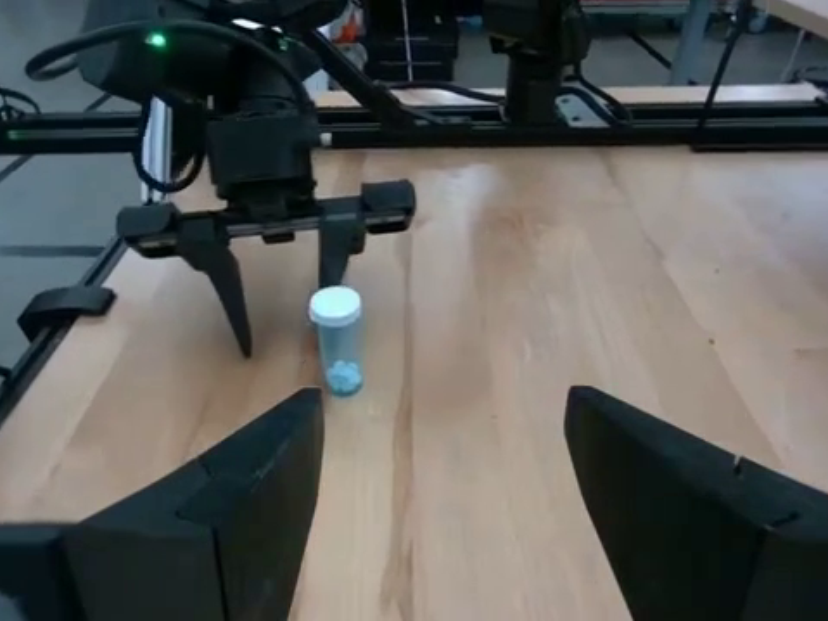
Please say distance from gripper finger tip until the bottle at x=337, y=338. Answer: About 19.1 centimeters
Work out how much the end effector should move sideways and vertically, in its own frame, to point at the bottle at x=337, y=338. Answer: 3.8 centimeters to the left and 6.1 centimeters down
